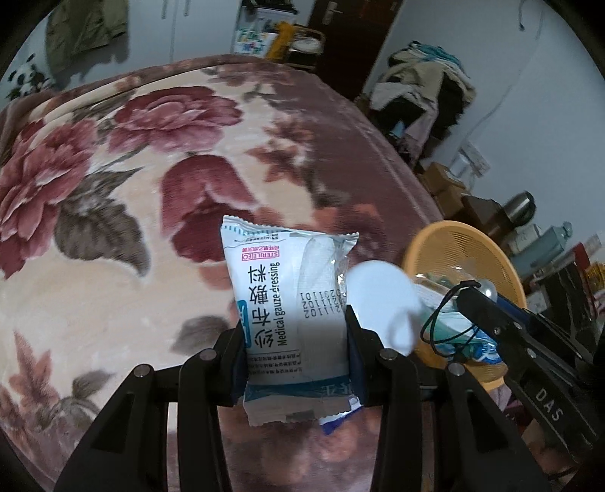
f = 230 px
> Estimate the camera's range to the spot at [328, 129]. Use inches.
22.6 inches
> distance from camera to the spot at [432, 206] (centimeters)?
53.1 centimeters
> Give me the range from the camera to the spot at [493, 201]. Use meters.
1.035 meters
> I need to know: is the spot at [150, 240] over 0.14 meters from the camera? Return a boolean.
true
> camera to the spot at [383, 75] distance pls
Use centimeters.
122.3 centimeters
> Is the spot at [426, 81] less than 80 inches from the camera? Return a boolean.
true
